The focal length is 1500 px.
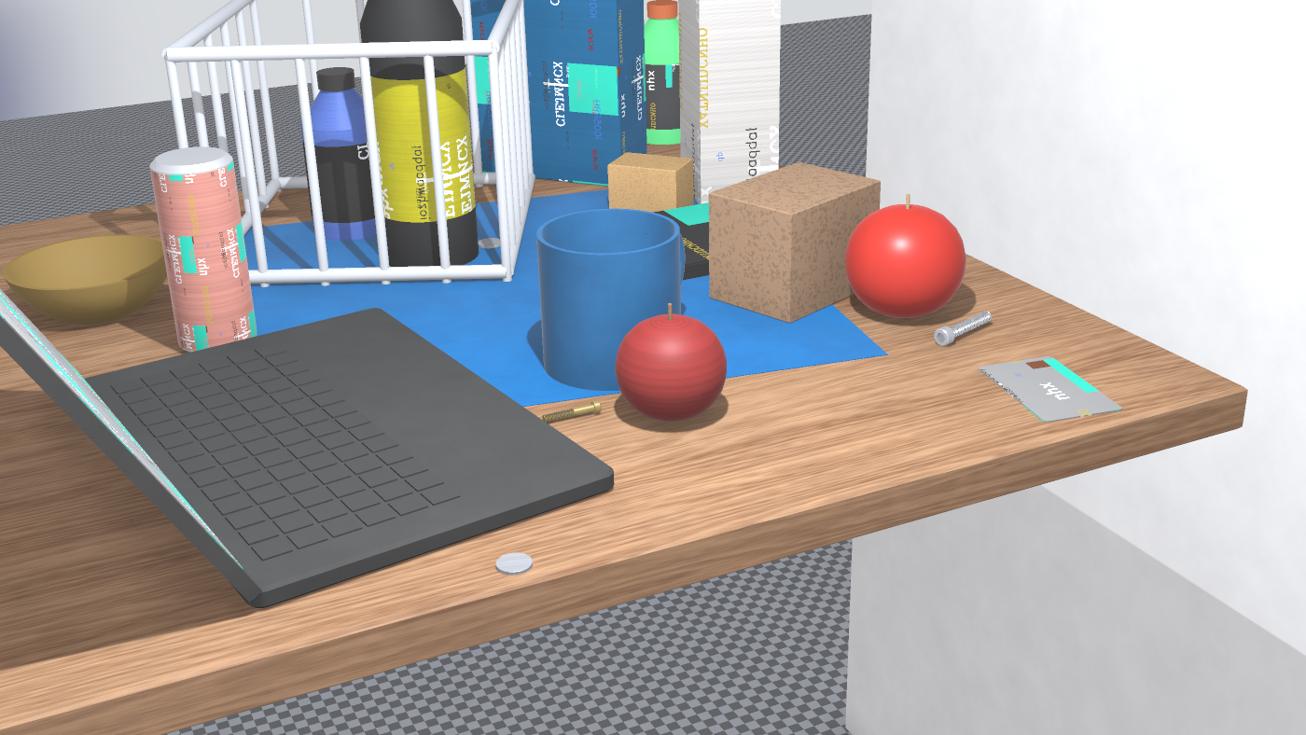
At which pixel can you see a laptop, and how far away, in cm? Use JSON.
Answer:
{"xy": [316, 448], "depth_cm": 86.3}

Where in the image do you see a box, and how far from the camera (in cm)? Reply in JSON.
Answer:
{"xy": [786, 239], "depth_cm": 103.0}

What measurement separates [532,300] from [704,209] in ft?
0.712

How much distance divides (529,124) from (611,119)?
75 millimetres

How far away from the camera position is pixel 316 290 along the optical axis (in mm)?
1134

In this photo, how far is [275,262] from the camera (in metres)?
1.193

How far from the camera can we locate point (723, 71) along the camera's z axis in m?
1.254

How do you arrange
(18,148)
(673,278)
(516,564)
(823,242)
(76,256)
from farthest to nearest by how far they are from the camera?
1. (18,148)
2. (76,256)
3. (823,242)
4. (673,278)
5. (516,564)

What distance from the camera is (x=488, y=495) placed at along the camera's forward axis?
2.653ft

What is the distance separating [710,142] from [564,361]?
15.06 inches

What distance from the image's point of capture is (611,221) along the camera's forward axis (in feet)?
3.293

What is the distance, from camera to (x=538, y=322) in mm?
1066

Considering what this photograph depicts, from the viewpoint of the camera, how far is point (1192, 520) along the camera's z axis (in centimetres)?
133.1

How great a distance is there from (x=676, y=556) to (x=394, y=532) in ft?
0.483

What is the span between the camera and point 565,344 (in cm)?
95.4

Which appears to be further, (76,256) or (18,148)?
(18,148)

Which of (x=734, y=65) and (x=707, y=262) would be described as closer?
(x=707, y=262)

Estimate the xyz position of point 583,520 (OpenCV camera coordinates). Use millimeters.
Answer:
(-37, 82, 806)

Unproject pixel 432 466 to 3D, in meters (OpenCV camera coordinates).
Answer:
(-0.124, 0.056, 0.841)
